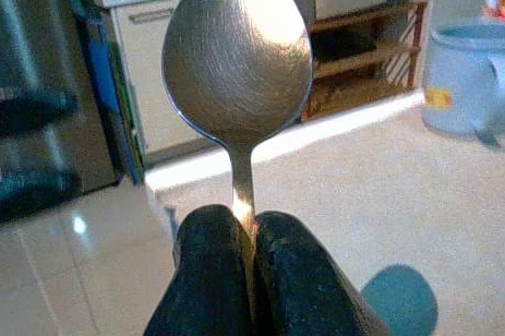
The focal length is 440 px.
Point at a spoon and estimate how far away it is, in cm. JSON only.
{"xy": [239, 49], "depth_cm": 11.9}
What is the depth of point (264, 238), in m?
0.08
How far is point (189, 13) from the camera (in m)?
0.12
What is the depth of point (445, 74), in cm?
35.5
